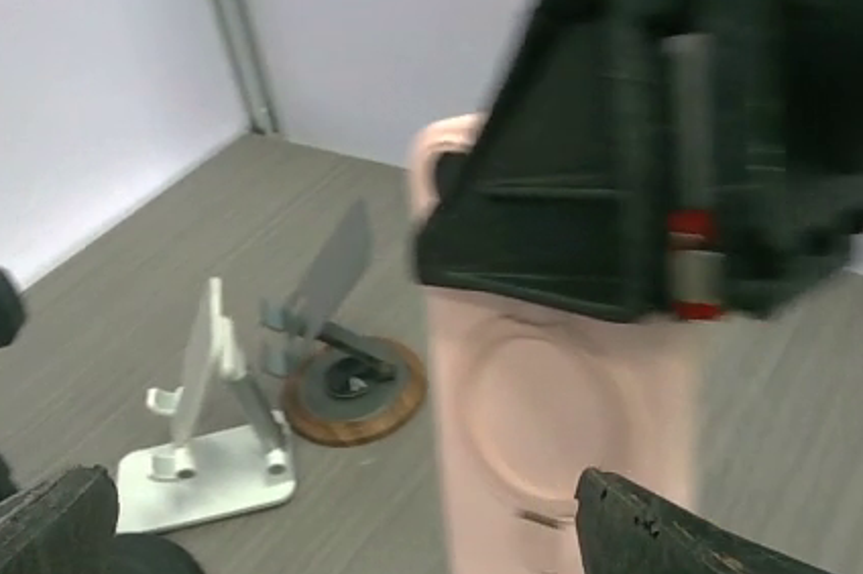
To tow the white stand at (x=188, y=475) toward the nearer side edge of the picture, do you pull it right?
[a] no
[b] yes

a

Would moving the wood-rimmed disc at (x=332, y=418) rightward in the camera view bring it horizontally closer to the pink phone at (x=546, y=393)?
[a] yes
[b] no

a

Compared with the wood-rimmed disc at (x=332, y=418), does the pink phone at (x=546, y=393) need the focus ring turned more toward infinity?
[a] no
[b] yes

a

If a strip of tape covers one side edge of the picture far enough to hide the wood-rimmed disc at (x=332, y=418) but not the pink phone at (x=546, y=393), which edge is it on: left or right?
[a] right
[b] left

b

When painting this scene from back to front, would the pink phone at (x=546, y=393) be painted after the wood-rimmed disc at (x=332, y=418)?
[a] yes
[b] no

a

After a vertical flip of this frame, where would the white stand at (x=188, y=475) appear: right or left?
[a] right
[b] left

b

